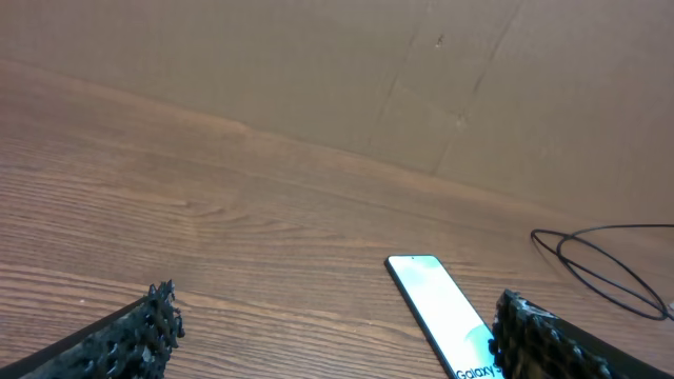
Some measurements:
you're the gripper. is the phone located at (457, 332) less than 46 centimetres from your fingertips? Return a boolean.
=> True
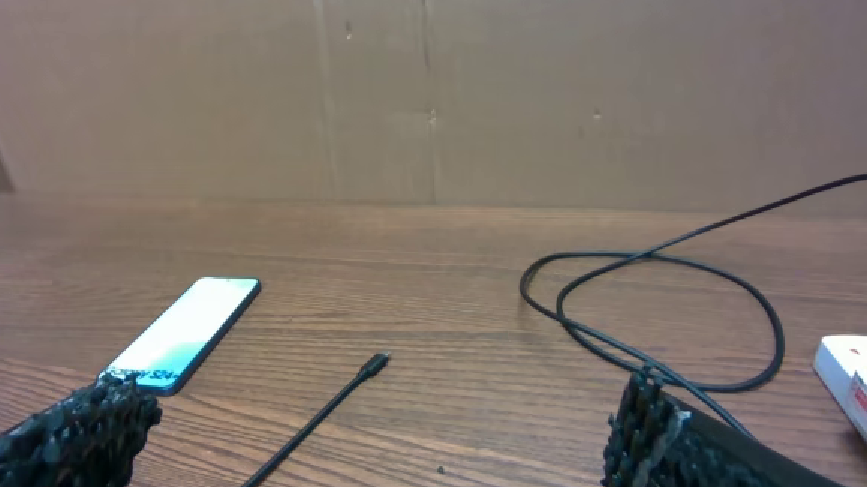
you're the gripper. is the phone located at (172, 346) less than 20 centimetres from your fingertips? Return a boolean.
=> False
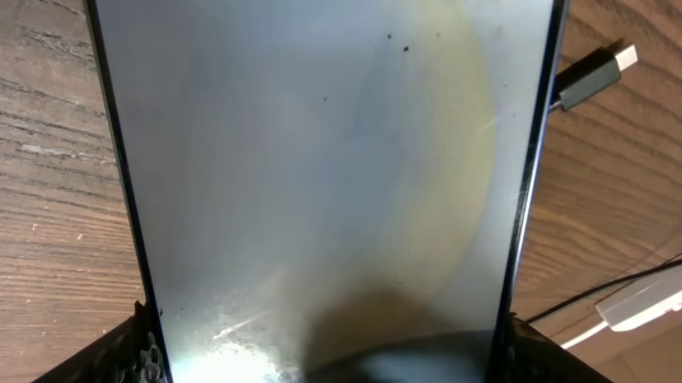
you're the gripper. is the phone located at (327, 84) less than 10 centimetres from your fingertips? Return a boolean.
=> True
